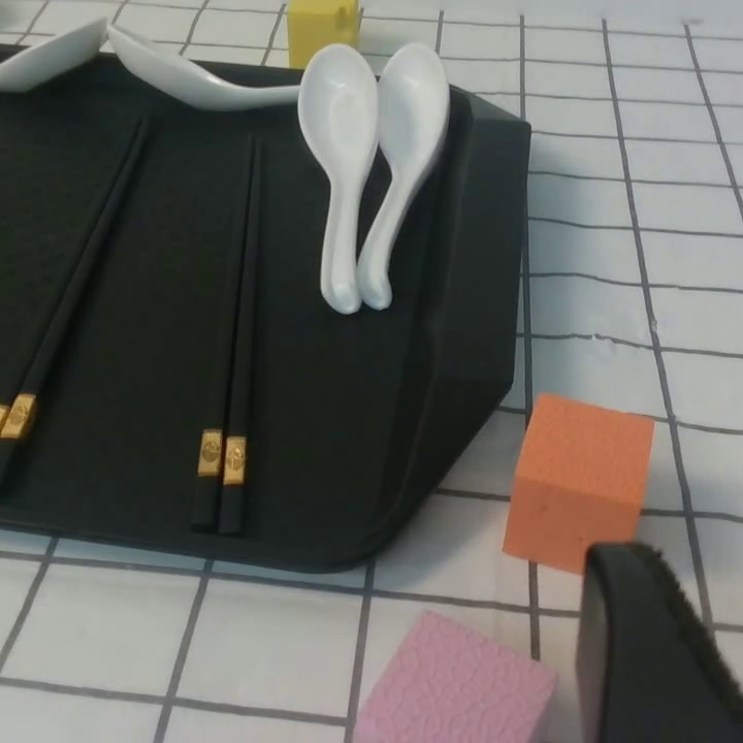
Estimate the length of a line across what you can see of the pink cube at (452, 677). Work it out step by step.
Physical size ≈ 4.0 cm
Opposite edges: (379, 677), (556, 677)
Size in pixels = 556 − 379 = 177 px
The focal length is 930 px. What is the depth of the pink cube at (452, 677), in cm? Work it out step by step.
Depth = focal length × physical size ÷ size in pixels = 930 × 4.0 ÷ 177 = 21.0 cm
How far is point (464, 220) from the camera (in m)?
0.354
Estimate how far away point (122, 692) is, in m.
0.246
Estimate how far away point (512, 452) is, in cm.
30.5
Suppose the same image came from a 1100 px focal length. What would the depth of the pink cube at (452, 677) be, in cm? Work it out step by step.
Depth = focal length × physical size ÷ size in pixels = 1100 × 4.0 ÷ 177 = 24.9 cm
